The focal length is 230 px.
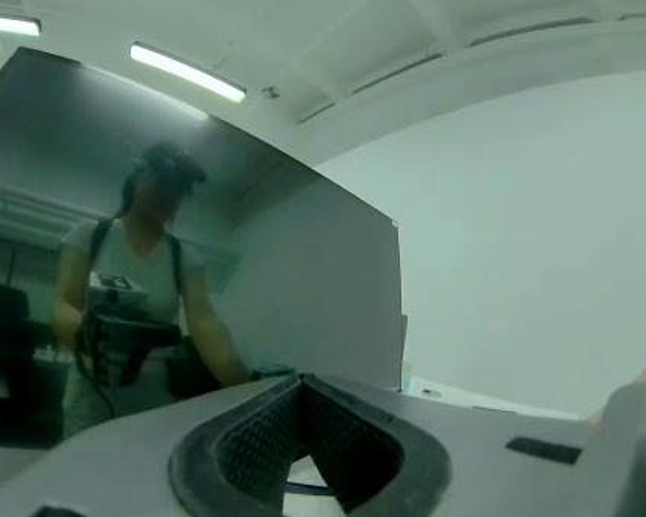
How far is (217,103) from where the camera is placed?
2516 millimetres

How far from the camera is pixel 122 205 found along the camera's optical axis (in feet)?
0.429

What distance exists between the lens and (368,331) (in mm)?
356

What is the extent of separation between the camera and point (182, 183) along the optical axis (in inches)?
6.60

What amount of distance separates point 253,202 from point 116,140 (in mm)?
134

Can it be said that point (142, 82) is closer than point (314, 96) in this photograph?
Yes

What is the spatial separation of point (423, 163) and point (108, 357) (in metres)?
2.030

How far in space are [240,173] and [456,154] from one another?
1825 millimetres

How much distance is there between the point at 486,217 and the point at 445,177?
432 mm

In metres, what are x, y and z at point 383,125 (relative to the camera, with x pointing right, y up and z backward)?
(0.682, 1.440, -2.318)

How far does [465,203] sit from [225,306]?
1.696 metres

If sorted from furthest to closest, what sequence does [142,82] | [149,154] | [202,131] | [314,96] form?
[314,96] > [142,82] > [202,131] > [149,154]

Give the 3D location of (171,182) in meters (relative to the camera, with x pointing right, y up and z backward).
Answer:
(-0.122, 0.063, -0.161)

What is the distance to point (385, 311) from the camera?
1.327ft

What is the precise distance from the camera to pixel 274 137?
3.153m

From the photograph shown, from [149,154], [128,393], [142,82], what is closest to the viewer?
[128,393]

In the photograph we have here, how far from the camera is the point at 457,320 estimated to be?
136.1 cm

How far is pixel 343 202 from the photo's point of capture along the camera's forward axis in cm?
34.4

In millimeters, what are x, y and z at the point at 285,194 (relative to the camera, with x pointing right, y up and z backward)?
(-42, 73, -255)

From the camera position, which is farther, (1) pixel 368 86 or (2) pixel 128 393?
(1) pixel 368 86

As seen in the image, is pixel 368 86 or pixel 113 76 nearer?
pixel 113 76

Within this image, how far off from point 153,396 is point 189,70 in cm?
254.6

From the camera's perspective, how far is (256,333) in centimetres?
20.9
